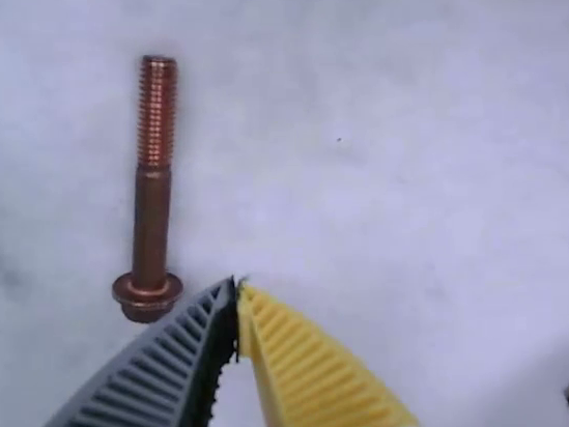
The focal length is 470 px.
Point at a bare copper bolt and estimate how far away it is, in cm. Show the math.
Location: (148, 290)
Endpoints: (143, 321), (176, 65)
Apparent span = √((176 − 143)² + (321 − 65)²) = 258 px
True span ≈ 7.5 cm
Distance from the camera = focal length × true span ÷ apparent span = 470 × 7.5 ÷ 258 = 13.7 cm
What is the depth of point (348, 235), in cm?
14.8
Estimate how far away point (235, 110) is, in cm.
12.8
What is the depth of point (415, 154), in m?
0.137
